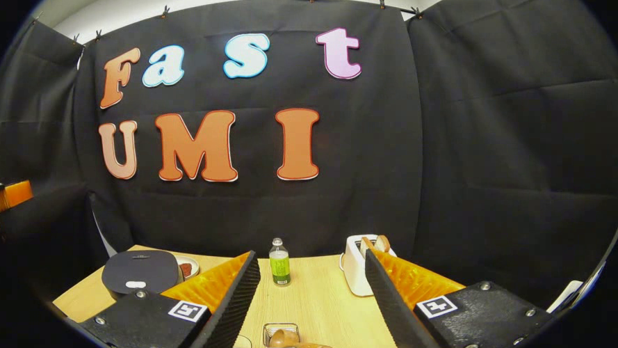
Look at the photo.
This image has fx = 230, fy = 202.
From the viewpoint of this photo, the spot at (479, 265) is 58.4 cm away.
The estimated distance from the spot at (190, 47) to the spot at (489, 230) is 148.4 cm.
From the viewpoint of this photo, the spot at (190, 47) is 74.6 cm away.
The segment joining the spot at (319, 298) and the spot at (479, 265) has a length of 60.5 cm.
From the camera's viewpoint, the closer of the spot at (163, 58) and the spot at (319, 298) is the spot at (319, 298).
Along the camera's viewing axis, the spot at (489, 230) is 57.2 cm out.
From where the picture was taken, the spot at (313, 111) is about 83.7 cm away.
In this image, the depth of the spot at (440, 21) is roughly 63.1 cm.
